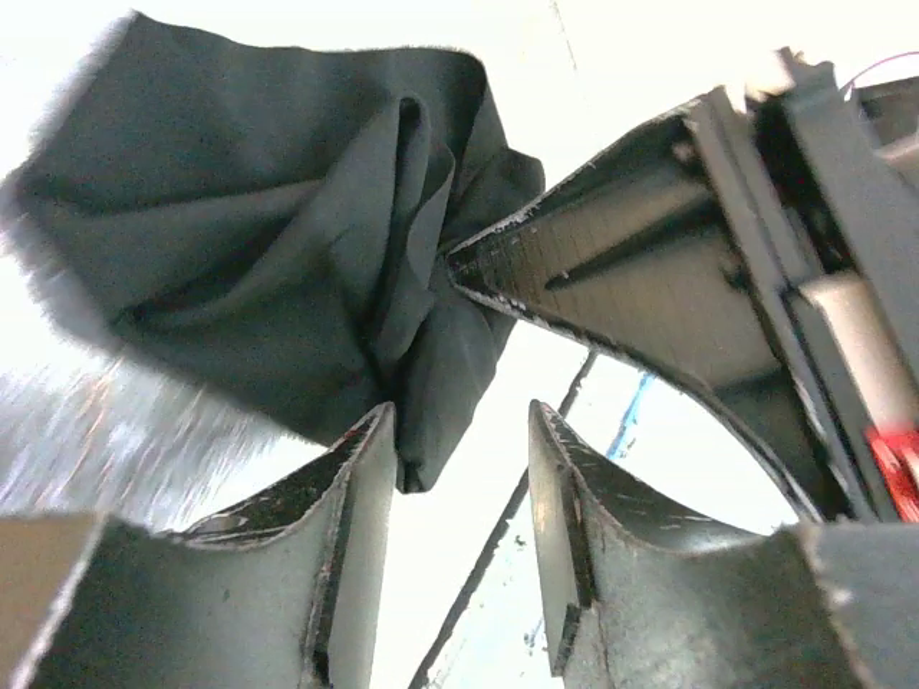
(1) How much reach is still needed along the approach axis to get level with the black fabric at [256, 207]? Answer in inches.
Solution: 0.9 in
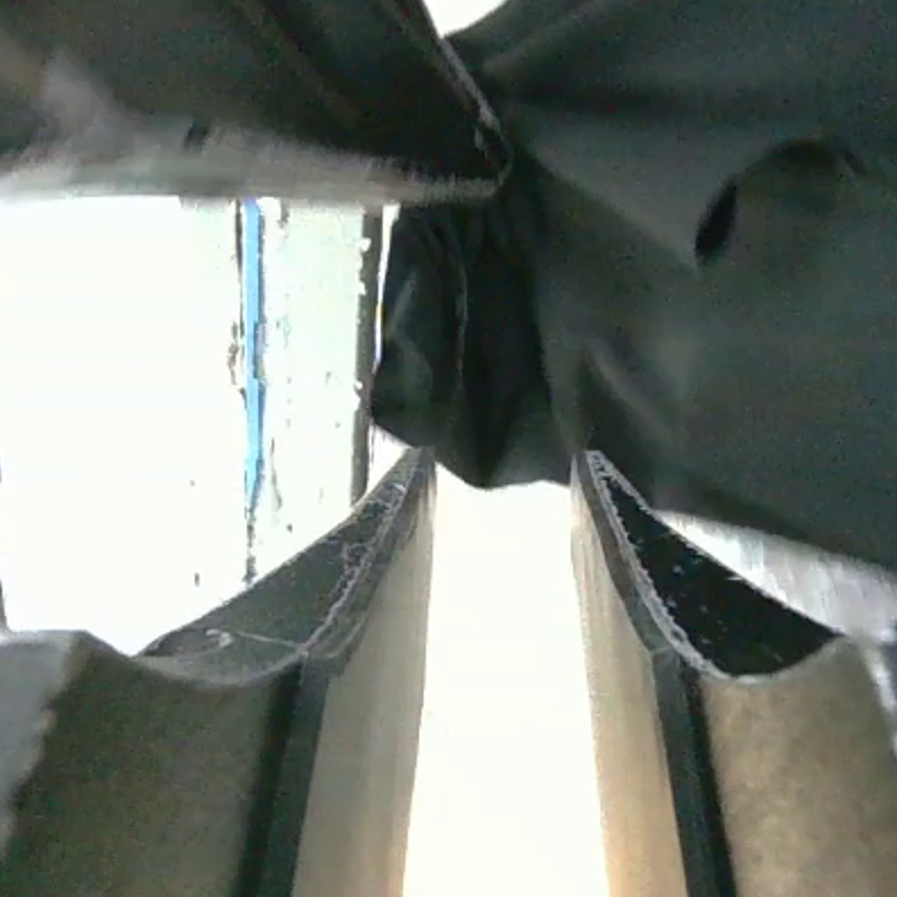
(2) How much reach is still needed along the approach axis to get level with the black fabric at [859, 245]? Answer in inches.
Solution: 0.4 in
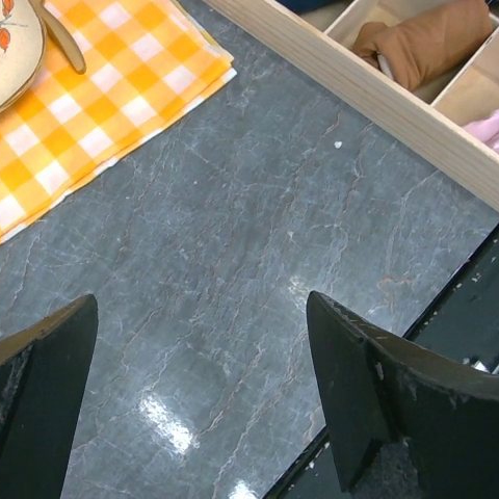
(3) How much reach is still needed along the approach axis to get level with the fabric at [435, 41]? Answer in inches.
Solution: 10.5 in
